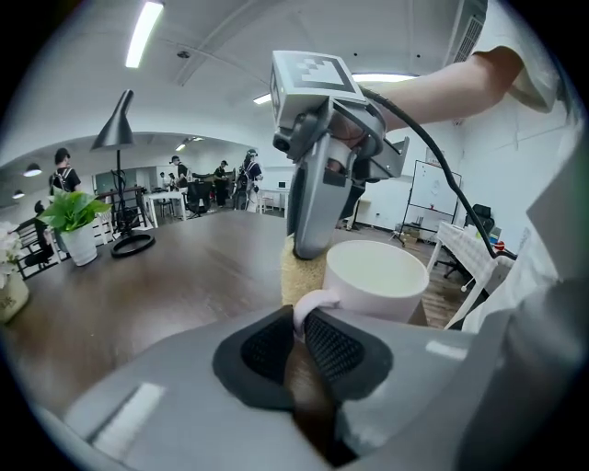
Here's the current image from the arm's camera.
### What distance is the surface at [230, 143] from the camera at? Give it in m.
3.424 meters

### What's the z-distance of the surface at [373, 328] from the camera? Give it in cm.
5.9 centimeters

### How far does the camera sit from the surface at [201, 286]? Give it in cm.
18.4 centimeters

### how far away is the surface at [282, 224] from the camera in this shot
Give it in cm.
52.3 centimeters

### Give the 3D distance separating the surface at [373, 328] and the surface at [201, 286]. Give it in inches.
8.9 inches

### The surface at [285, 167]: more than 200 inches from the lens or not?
No

